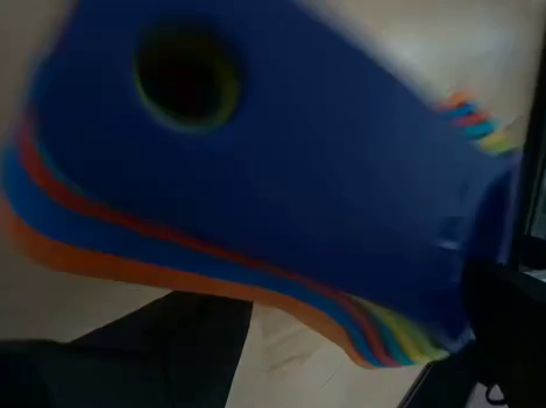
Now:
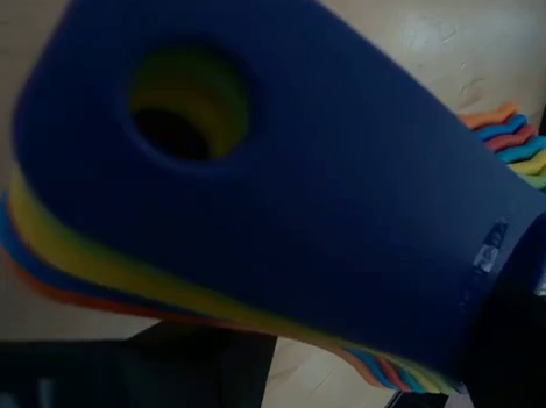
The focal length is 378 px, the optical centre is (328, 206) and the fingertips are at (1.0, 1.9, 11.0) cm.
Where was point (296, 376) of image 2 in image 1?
[308, 365]
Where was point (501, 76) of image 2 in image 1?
[483, 82]
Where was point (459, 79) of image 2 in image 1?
[442, 85]
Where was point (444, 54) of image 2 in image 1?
[427, 63]
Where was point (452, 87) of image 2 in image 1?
[434, 92]
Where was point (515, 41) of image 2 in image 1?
[493, 50]
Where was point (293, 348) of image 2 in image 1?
[305, 336]
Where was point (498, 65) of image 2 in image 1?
[479, 72]
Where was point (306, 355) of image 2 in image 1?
[317, 345]
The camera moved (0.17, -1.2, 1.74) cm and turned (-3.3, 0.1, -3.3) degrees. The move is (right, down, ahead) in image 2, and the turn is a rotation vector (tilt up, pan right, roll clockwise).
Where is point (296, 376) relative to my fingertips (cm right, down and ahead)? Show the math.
Same point in image 1: (308, 365)
Lens distortion: small
With the camera's turn undone = (308, 365) rotated by (3.3, -0.1, 3.3) degrees = (299, 339)
Disparity in y = 339 - 376 = -37 px
Pixels from centre = 339 - 206 = 133 px
Depth = (focal length * move down - pixels from centre * move ahead) / disparity = (378 * (-1.2) - 133 * 1.74) / (-37) = (-453.6 - 231.42) / (-37) = -685.02 / (-37) = 18.5 cm
Right of the camera = (x - centre x) * depth / focal length = (296 - 328) * 18.5 / 378 = -1.6 cm
Down from the camera = (y - centre y) * depth / focal length = (376 - 206) * 18.5 / 378 = 8.3 cm
From the fingertips = (right, down, depth) - fingertips = (-1.6, 8.3, 18.5) - (1.0, 1.9, 11.0) = (-2.6, 6.4, 7.5) cm
Would closing now pinch that exact spot? no
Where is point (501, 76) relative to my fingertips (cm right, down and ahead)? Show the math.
Same point in image 1: (483, 82)
Lens distortion: small
With the camera's turn undone = (483, 82) rotated by (3.3, -0.1, 3.3) degrees = (493, 67)
Disparity in y = 67 - 76 = -9 px, too small to triangulate
Estimated depth: about 27.6 cm
Right of the camera = (x - centre x) * depth / focal length = (501 - 328) * 27.6 / 378 = 12.6 cm
Down from the camera = (y - centre y) * depth / focal length = (76 - 206) * 27.6 / 378 = -9.5 cm
From the fingertips = (right, down, depth) - fingertips = (12.6, -9.5, 27.6) - (1.0, 1.9, 11.0) = (11.6, -11.4, 16.6) cm
Would closing now pinch that exact spot? no
